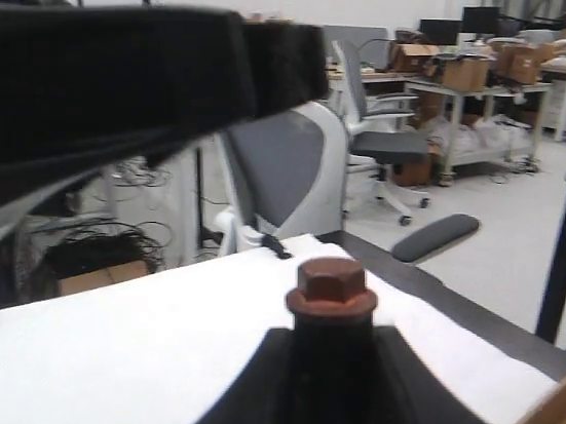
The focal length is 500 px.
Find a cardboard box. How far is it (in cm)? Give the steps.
Pixel: (409, 56)
Endpoints: (392, 58), (429, 58)
Size in pixels = 429 - 392 = 37 px
Physical size ≈ 27.1 cm
Distance = focal length * physical size / size in pixels = 500 * 27.1 / 37 = 366.2 cm
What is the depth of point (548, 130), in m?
5.104
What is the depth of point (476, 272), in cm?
239.1
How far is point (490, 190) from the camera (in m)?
3.564
